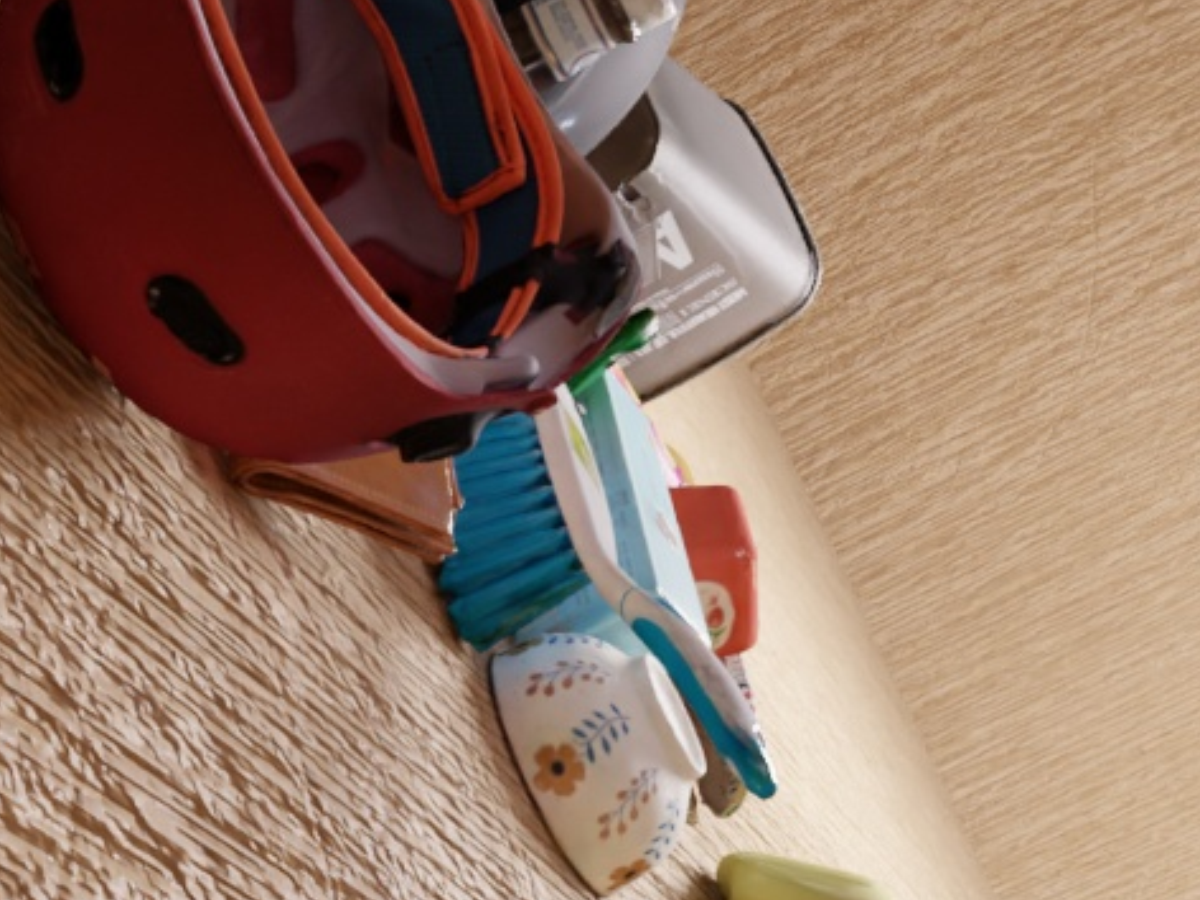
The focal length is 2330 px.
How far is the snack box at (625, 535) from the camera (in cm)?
111.1
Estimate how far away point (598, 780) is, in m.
0.96
